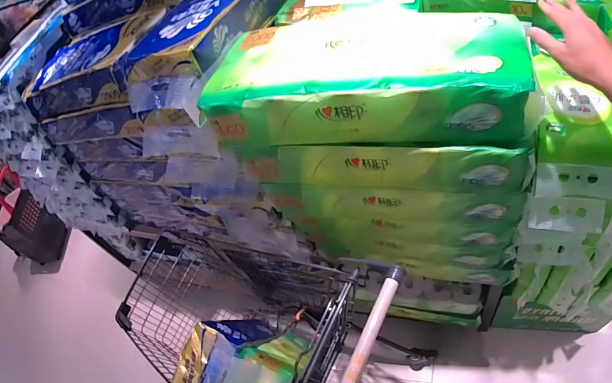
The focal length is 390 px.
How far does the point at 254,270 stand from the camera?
1641 millimetres

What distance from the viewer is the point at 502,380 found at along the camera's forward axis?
1280 mm

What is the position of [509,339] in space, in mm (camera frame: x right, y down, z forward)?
(794, 607, 1315)

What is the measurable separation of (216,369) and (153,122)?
50.8 cm

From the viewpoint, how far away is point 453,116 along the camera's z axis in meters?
0.51

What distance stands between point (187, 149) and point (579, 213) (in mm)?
793

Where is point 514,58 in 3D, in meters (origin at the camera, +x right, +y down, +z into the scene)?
(0.285, -0.200, 0.473)

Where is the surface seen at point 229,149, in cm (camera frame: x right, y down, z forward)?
(-14.8, -7.8, 72.3)

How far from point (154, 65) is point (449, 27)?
21.49 inches

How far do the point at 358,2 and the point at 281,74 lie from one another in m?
0.24

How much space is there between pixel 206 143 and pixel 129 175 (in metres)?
0.52

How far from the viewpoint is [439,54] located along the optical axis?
1.699 ft

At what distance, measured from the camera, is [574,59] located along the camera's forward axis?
14.14 inches

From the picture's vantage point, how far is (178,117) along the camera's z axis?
0.74 m

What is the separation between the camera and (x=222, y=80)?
25.20 inches

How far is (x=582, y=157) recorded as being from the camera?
491 mm

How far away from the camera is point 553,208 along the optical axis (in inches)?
23.01
